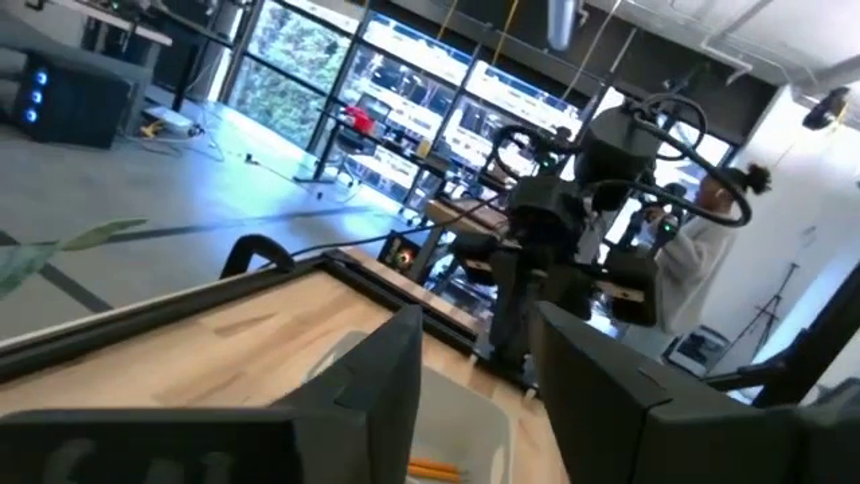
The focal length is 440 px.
- distance from fingertips to the pencil bin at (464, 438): 41.3 cm
